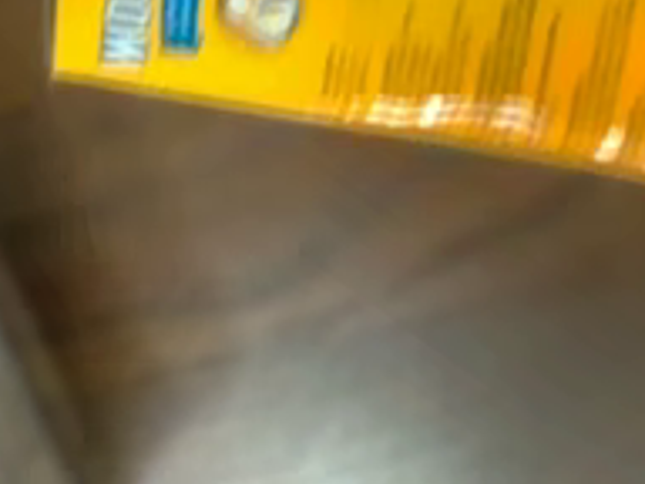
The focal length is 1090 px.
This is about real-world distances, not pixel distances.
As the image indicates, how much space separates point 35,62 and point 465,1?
125mm

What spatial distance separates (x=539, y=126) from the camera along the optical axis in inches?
8.25

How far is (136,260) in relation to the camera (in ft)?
0.960

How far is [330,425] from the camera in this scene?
29.5 cm

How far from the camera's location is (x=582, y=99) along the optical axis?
0.206m

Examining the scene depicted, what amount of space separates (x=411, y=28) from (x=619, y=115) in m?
0.044

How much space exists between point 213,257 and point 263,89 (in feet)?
0.264

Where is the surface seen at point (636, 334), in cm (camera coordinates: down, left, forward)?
(2.4, -8.2, 27.5)

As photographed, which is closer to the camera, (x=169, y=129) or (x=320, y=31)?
(x=320, y=31)

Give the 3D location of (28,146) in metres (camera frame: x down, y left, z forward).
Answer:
(-0.024, 0.072, 0.290)

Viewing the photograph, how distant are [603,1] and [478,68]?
2.7cm

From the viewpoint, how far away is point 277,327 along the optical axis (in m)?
0.291

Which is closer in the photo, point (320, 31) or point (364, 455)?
point (320, 31)

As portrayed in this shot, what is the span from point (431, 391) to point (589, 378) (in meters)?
0.042

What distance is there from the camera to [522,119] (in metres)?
0.210

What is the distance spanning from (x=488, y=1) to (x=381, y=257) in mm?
92

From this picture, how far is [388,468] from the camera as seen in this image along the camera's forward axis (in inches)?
11.64

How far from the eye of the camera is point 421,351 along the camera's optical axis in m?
0.286

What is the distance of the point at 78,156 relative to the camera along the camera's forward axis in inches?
11.35

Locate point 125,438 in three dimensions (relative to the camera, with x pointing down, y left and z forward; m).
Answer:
(0.052, 0.051, 0.306)
